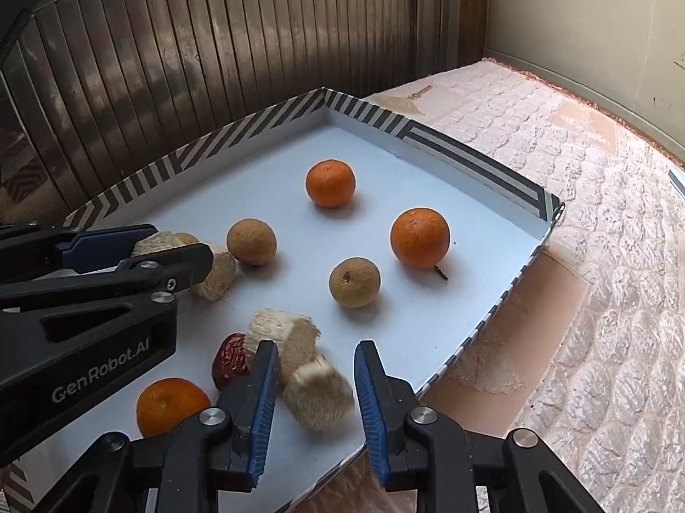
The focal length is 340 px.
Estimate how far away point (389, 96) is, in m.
0.343
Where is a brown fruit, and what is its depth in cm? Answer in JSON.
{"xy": [355, 281], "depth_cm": 15.5}
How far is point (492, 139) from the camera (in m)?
0.274
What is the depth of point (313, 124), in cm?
29.0
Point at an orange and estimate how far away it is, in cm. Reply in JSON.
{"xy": [171, 400], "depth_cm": 11.8}
